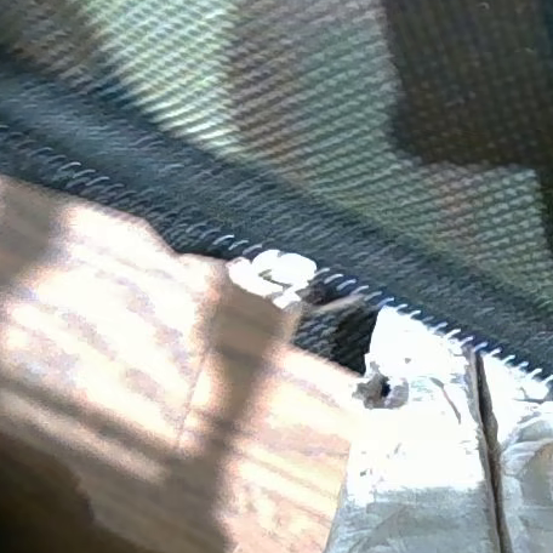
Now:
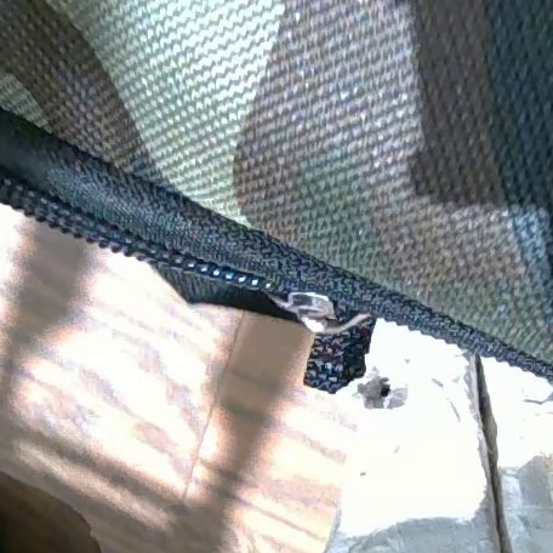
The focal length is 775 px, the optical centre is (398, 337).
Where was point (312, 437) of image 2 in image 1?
[312, 383]
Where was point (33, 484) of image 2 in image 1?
[16, 435]
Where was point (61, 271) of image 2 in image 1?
[38, 204]
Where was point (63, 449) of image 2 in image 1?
[47, 398]
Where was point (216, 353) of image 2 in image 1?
[208, 292]
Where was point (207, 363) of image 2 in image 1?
[199, 303]
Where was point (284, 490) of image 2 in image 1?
[283, 440]
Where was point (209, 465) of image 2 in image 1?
[202, 414]
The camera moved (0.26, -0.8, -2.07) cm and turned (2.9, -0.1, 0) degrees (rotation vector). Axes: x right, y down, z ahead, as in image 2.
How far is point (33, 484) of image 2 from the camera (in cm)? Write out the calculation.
In image 1: (16, 435)
Lens distortion: small
With the camera's turn undone = (16, 435) rotated by (-2.9, 0.1, 0) degrees = (15, 475)
Shift in x = 15 - 33 = -18 px
Pixels from centre = 15 - 398 = -383 px
Depth = (focal length * move right - pixels from centre * move ahead) / shift = (775 * 0.26 - (-383) * (-2.07)) / (-18) = (201.5 - 792.81) / (-18) = -591.31 / (-18) = 32.9 cm
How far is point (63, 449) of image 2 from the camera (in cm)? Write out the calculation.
In image 1: (47, 398)
Lens distortion: small
With the camera's turn undone = (47, 398) rotated by (-2.9, 0.1, 0) degrees = (47, 438)
Shift in x = 47 - 63 = -16 px
Pixels from centre = 47 - 398 = -351 px
Depth = (focal length * move right - pixels from centre * move ahead) / shift = (775 * 0.26 - (-351) * (-2.07)) / (-16) = (201.5 - 726.57) / (-16) = -525.07 / (-16) = 32.8 cm
